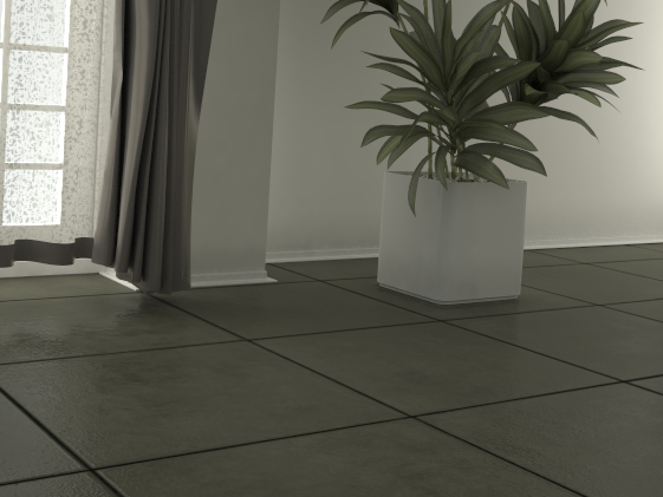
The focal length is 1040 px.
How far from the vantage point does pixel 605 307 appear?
310cm

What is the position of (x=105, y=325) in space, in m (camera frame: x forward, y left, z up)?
(2.52, 0.54, -0.18)

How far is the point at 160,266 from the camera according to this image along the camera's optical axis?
103 inches

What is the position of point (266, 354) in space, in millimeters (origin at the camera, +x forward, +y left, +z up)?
(2334, 143, -233)

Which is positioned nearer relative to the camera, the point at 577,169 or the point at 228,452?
the point at 228,452

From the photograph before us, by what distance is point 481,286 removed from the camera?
3055 mm

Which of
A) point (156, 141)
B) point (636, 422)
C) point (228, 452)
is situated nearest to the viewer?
point (228, 452)

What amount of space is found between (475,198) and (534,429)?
117cm

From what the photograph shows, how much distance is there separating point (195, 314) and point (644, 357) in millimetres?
1114

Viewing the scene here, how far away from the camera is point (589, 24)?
10.3ft

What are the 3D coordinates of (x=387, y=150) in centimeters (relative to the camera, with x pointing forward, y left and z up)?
(314, -17, 30)

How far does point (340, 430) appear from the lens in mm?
1852

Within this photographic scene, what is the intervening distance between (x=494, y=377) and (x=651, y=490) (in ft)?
2.07

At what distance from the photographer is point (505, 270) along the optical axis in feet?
10.2

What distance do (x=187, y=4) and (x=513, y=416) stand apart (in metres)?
1.35

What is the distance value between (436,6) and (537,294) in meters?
0.97

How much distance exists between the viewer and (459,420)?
1942 millimetres

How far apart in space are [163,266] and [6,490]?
1.23 metres

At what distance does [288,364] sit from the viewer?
2.27 meters

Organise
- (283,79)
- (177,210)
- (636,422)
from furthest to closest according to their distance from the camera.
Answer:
1. (283,79)
2. (177,210)
3. (636,422)

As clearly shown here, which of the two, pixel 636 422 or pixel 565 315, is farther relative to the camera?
pixel 565 315

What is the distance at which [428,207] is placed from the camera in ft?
9.86

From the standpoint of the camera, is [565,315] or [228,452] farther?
[565,315]
